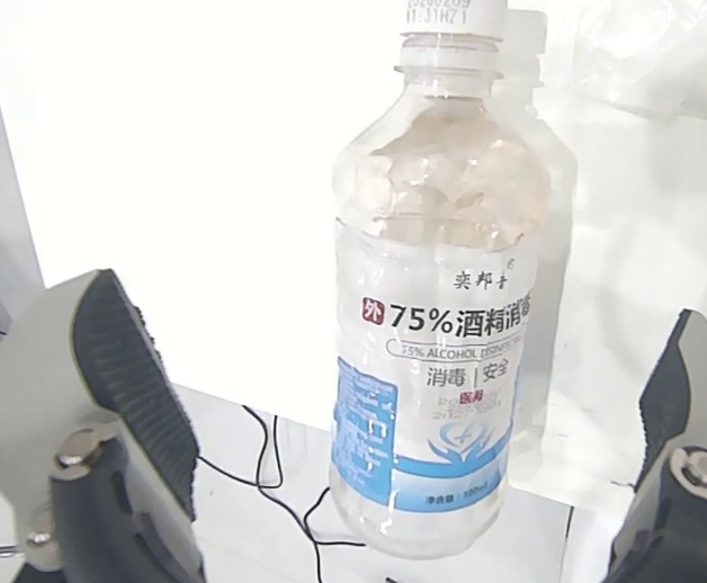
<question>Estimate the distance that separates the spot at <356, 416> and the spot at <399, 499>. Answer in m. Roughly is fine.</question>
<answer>roughly 0.03 meters</answer>
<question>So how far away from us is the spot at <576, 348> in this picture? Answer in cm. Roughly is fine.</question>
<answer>roughly 19 centimeters</answer>
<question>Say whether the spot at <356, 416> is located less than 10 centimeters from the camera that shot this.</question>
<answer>no</answer>
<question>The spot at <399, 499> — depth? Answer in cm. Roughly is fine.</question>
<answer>roughly 17 centimeters</answer>
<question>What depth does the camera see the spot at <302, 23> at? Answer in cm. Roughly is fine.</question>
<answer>roughly 20 centimeters</answer>
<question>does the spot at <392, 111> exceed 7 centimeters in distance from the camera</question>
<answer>yes</answer>
